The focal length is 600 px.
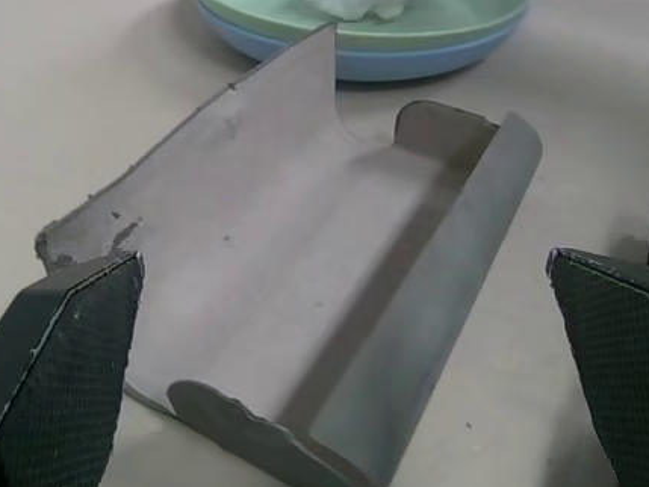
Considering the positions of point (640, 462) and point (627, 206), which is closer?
point (640, 462)

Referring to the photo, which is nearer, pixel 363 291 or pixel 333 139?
pixel 363 291

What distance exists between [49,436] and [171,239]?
0.421 ft

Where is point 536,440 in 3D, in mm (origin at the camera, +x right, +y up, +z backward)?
(56, -52, -162)

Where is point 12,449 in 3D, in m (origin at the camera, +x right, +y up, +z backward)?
(-0.032, -0.021, -0.060)

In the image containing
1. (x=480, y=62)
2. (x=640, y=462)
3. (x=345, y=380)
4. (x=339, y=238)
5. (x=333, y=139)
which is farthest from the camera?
(x=480, y=62)

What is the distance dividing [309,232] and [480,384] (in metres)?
0.081

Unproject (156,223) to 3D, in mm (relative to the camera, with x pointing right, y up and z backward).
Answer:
(-51, 6, -181)

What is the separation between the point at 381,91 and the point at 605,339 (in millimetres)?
226

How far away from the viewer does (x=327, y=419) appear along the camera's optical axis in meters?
0.134

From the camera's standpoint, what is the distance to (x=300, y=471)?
13.9 centimetres

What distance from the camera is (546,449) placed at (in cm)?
16.0

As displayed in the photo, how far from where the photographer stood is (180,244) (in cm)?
19.7

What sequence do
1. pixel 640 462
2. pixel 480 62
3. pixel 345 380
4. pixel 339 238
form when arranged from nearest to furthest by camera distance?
pixel 640 462, pixel 345 380, pixel 339 238, pixel 480 62

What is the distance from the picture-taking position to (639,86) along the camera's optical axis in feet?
1.008

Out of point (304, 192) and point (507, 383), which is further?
point (304, 192)

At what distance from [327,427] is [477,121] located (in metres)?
0.146

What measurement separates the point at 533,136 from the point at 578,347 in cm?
14.1

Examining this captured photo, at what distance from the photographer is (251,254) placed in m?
0.210

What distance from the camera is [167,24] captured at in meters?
0.348

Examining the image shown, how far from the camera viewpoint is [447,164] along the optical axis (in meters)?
0.249

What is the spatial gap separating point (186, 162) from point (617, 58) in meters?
0.264

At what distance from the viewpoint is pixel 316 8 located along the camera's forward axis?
1.132 ft
